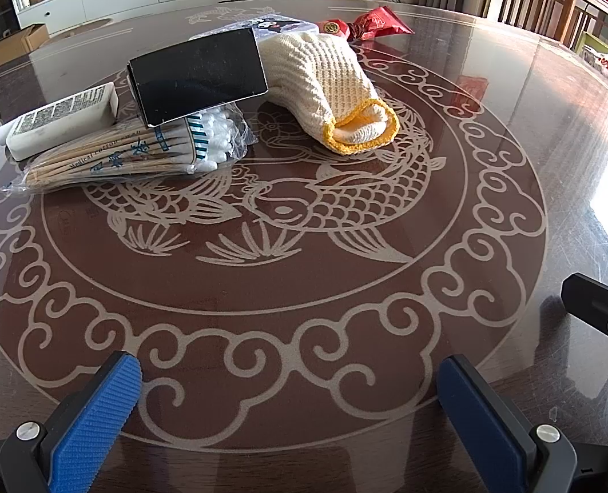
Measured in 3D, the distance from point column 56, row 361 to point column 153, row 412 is 4.9 cm.
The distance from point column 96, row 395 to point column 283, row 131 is 16.9 cm.
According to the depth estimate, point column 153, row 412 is 10.3 cm from the camera.
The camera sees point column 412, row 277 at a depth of 14.2 cm.
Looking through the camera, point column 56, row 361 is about 10.9 cm away.
